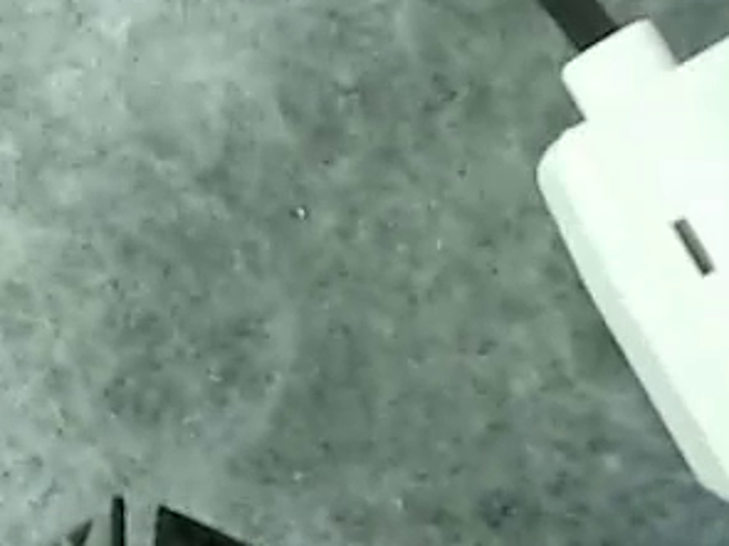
measured depth of the surface at <339, 240>: 0.153 m.
the surface at <33, 85> depth estimate: 0.157 m.
range to the surface at <601, 371>: 0.150 m.
measured depth of the surface at <324, 319>: 0.152 m.
lens-to-surface at <67, 460> distance: 0.153 m.
est. distance the surface at <67, 460> to the surface at <33, 85>: 0.054 m.
camera depth of the surface at <260, 72>: 0.155 m.
direct distance the surface at <339, 240>–the surface at <324, 319>: 0.011 m.
